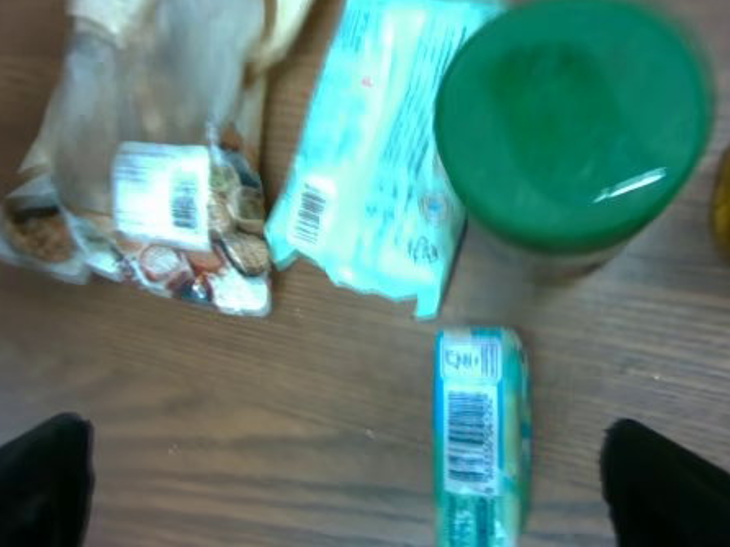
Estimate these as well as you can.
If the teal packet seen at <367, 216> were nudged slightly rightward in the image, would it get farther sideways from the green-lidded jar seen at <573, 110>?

no

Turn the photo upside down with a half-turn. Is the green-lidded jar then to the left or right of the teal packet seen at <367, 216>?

left

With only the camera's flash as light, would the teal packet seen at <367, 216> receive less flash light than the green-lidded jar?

yes

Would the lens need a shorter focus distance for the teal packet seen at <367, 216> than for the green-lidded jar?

no

